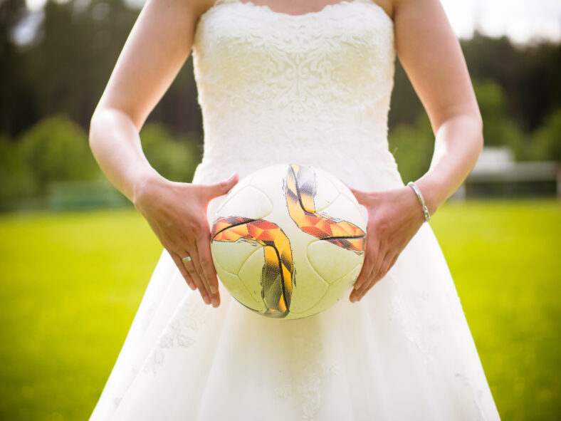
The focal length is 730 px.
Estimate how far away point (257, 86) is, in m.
1.20
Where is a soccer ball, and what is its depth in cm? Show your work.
Position in the image: (287, 241)
Edge pixels: (231, 292), (347, 188)
Apparent size = √((347 - 231)² + (292 - 188)²) = 156 px
Real size ≈ 21.4 cm
Distance from the camera = focal length · real size / apparent size = 730 · 21.4 / 156 = 100.1 cm
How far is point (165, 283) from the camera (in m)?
1.23
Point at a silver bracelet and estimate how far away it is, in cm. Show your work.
Position in the image: (421, 200)
Edge pixels: (411, 181), (429, 219)
Apparent size = √((429 - 411)² + (219 - 181)²) = 42 px
Real size ≈ 6.1 cm
Distance from the camera = focal length · real size / apparent size = 730 · 6.1 / 42 = 106.0 cm
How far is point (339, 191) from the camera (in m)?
1.02
